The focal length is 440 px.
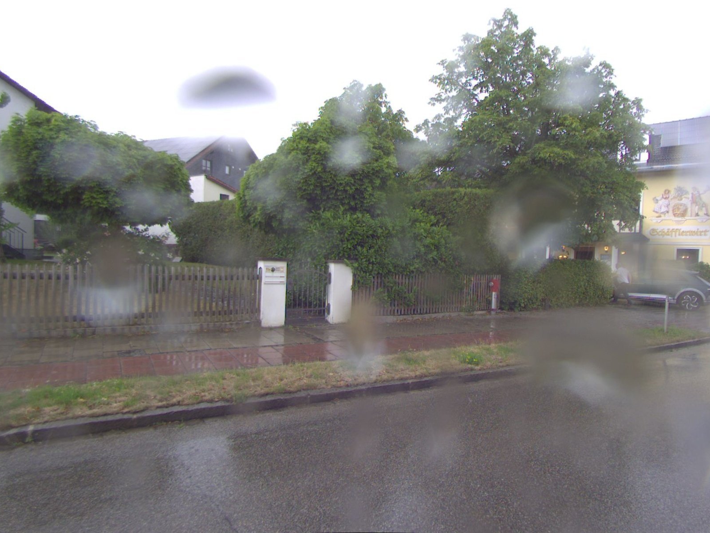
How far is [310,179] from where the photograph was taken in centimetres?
923

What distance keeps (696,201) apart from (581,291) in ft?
44.0

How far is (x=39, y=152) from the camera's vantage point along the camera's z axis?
9.72 meters

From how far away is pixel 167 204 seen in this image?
11410 mm

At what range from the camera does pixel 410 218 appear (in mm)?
11476

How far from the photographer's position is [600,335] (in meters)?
8.98

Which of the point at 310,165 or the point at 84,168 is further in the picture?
the point at 84,168

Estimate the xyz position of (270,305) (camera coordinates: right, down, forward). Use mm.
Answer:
(-1663, 750, 8719)

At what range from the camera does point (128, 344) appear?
6.80m

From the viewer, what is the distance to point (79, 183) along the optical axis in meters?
10.1

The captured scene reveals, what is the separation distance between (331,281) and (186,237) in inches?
647

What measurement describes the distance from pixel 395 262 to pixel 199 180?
18.6 m

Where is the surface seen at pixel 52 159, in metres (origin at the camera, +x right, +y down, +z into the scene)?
(-6.58, -2.24, 9.74)

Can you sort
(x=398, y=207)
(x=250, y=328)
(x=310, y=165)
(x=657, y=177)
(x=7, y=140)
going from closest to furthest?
(x=250, y=328), (x=310, y=165), (x=7, y=140), (x=398, y=207), (x=657, y=177)

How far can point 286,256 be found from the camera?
10318 mm

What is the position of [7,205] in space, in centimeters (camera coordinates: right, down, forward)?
(-1440, -242, 1861)

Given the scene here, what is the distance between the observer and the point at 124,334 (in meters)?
7.37

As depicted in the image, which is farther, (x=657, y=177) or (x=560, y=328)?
(x=657, y=177)

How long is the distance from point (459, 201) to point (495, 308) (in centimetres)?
338

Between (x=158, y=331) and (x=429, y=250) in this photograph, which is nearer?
(x=158, y=331)

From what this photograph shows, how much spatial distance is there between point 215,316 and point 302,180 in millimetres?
3197

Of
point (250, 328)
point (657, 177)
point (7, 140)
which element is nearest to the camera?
point (250, 328)

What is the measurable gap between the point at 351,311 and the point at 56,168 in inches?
281
